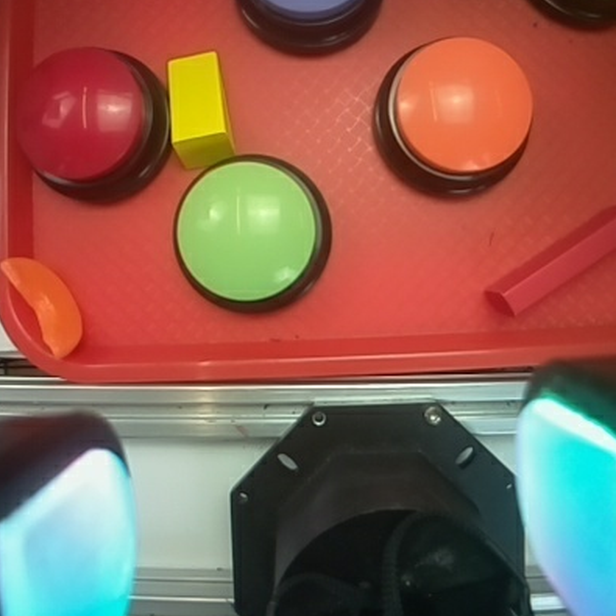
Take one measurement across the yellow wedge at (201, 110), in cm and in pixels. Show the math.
True span ≈ 3.1 cm
Edge pixels: (170, 116), (225, 106)
Apparent span = √((225 − 170)² + (116 − 106)²) = 56 px
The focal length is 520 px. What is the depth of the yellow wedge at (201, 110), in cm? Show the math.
Distance = focal length × true span / apparent span = 520 × 3.1 / 56 = 28.8 cm
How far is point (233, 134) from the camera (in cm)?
29.5
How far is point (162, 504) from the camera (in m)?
0.291
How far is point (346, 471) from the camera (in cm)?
24.5
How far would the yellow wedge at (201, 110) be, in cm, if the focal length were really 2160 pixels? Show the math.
Distance = focal length × true span / apparent span = 2160 × 3.1 / 56 = 119.6 cm
